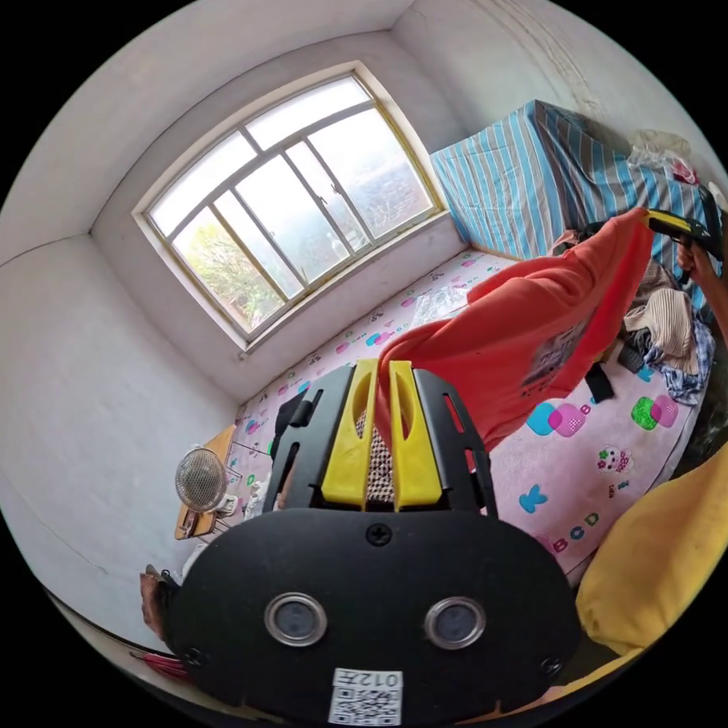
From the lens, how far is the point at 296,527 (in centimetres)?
4.8

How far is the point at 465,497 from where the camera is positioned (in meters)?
0.060

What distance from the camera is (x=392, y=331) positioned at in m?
2.377

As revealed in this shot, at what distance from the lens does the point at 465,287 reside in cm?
224.9

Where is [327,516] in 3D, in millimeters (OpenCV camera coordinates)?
(-10, 40, 51)

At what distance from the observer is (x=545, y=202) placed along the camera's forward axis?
121.8cm

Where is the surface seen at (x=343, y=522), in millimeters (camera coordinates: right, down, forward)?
(-6, 41, 49)

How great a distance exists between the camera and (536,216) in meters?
1.394

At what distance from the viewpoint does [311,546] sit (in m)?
0.044

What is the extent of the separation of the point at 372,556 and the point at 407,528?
0.011 meters

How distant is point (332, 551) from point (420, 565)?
2.2 cm

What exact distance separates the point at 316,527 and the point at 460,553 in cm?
3.7

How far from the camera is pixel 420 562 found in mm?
40

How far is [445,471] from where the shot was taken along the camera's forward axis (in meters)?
0.067

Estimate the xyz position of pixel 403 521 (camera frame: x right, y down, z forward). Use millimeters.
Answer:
(10, 41, 49)
